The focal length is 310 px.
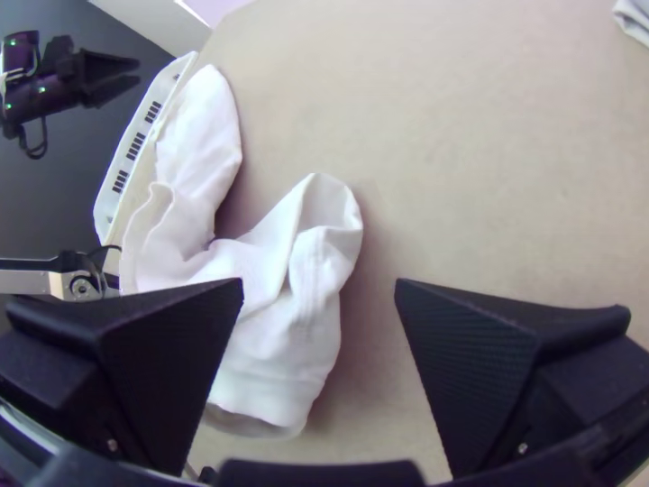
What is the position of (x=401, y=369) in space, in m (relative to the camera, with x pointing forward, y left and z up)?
(0.180, -0.048, -0.080)

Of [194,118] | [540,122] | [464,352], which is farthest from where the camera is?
[194,118]

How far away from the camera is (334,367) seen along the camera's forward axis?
0.209m

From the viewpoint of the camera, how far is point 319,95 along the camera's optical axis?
0.960 ft

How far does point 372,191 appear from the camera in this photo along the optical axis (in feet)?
0.744

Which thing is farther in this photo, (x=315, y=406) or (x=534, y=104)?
(x=315, y=406)

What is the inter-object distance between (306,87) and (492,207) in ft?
0.781

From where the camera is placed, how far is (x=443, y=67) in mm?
211

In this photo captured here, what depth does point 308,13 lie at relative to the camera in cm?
36.3

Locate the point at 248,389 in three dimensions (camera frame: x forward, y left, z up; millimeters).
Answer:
(156, 42, -82)

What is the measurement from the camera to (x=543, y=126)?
155mm

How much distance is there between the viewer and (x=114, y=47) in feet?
3.405

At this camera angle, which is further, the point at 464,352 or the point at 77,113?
the point at 77,113

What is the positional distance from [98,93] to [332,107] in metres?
0.302

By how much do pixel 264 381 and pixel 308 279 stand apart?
2.45 inches

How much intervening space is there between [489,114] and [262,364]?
21.5 centimetres

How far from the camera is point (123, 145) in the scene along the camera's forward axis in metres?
0.879
